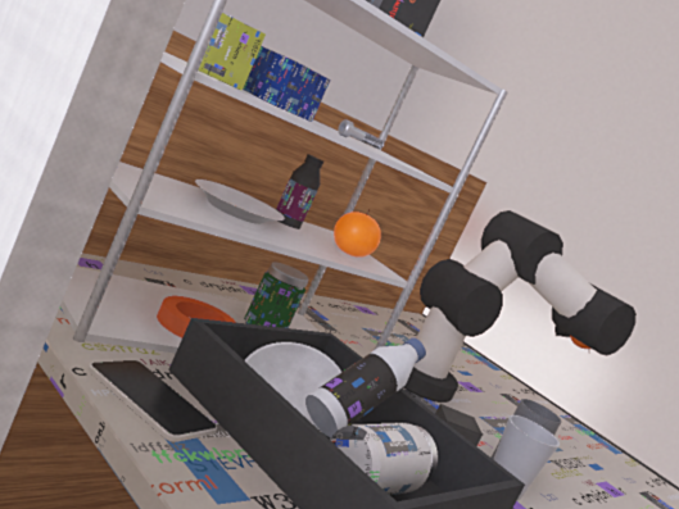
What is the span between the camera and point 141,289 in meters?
1.127

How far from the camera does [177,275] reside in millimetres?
1302

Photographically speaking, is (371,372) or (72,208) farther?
(371,372)

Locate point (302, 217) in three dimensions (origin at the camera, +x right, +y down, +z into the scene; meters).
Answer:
(-0.060, -0.061, 1.179)

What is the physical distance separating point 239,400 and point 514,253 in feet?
2.030

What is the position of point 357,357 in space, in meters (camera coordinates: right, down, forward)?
(0.027, 0.150, 1.040)

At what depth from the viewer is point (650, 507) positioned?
1196 mm

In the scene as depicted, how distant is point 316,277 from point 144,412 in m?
0.603

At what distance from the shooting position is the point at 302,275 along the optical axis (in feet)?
3.872

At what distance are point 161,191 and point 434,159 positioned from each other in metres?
0.803

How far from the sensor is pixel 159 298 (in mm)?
1123

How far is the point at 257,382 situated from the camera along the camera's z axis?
80.9 cm

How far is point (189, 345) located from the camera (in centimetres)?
89.9

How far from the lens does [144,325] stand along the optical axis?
3.276 ft

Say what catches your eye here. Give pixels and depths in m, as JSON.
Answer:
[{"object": "cup", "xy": [525, 449], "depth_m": 0.957}, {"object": "jar", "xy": [277, 296], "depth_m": 1.142}, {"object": "phone", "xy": [153, 400], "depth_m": 0.810}]

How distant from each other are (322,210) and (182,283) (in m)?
0.355

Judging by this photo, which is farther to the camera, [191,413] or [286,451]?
[191,413]
